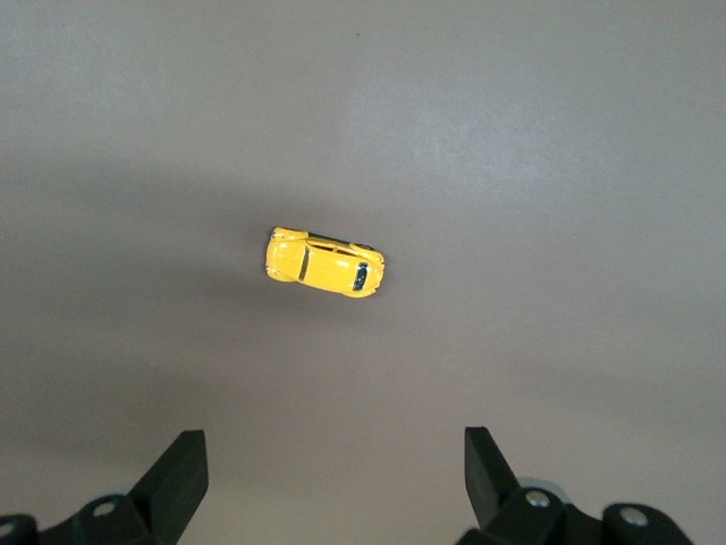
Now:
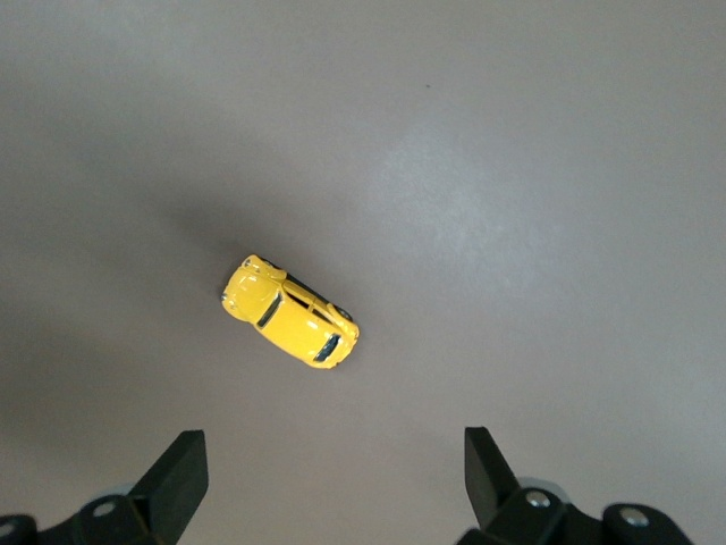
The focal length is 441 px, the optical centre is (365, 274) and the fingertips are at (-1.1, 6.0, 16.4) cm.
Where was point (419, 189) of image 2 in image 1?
[385, 121]
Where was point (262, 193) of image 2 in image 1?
[264, 177]
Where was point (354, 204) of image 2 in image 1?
[338, 156]
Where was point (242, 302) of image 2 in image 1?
[281, 267]
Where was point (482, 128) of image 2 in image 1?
[417, 49]
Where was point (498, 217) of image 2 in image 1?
[461, 117]
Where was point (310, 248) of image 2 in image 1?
[317, 205]
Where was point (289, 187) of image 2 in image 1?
[283, 164]
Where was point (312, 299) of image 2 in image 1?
[334, 244]
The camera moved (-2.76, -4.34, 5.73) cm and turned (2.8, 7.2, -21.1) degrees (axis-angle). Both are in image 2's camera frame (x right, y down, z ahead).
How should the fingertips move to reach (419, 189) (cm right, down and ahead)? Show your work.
In image 1: (385, 121)
Lens distortion: small
With the camera's turn undone = (385, 121) rotated by (-2.8, -7.2, 21.1) degrees = (380, 152)
Parallax in x = 380 − 419 = -39 px
Pixels from centre = 380 − 365 = 15 px
Depth = (focal length × move right − pixels from centre × move ahead) / parallax = (441 × (-2.76) − 15 × 5.73) / (-39) = (-1217.16 − 85.95) / (-39) = -1303.11 / (-39) = 33.4 cm
Right of the camera = (x − centre x) × depth / focal length = (419 − 365) × 33.4 / 441 = 4.1 cm
Down from the camera = (y − centre y) × depth / focal length = (189 − 274) × 33.4 / 441 = -6.4 cm
From the fingertips = (right, down, depth) − fingertips = (4.1, -6.4, 33.4) − (-1.1, 6.0, 16.4) = (5.2, -12.4, 17.0) cm
Between the fingers? no
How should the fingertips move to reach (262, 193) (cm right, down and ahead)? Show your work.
In image 1: (264, 177)
Lens distortion: small
With the camera's turn undone = (264, 177) rotated by (-2.8, -7.2, 21.1) degrees = (246, 156)
Parallax in y = 156 − 193 = -37 px
Pixels from centre = 156 − 274 = -118 px
Depth = (focal length × move down − pixels from centre × move ahead) / parallax = (441 × (-4.34) − (-118) × 5.73) / (-37) = (-1913.94 − (-676.14)) / (-37) = -1237.8 / (-37) = 33.5 cm
Right of the camera = (x − centre x) × depth / focal length = (262 − 365) × 33.5 / 441 = -7.8 cm
Down from the camera = (y − centre y) × depth / focal length = (193 − 274) × 33.5 / 441 = -6.2 cm
From the fingertips = (right, down, depth) − fingertips = (-7.8, -6.2, 33.5) − (-1.1, 6.0, 16.4) = (-6.7, -12.2, 17.1) cm
Between the fingers? no
